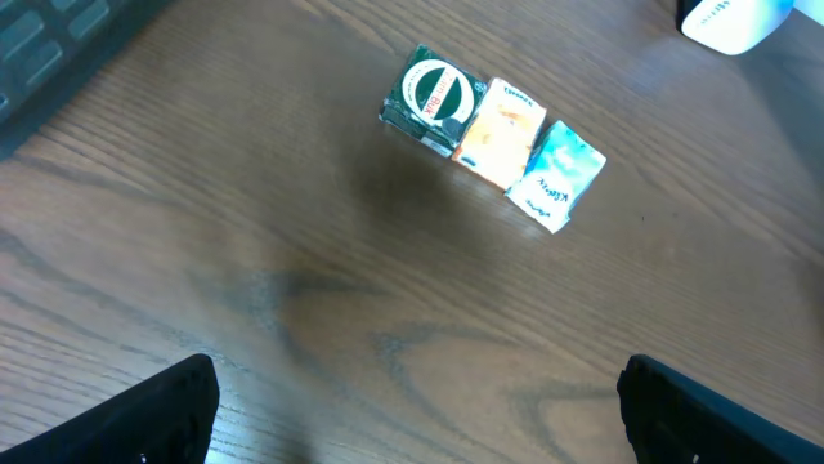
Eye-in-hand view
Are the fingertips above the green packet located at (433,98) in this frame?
no
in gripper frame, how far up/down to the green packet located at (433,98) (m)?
up by 0.026 m
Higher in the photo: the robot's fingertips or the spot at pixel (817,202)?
the spot at pixel (817,202)
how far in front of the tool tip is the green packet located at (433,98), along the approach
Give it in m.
0.248 m
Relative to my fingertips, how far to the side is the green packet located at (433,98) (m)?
right by 0.014 m
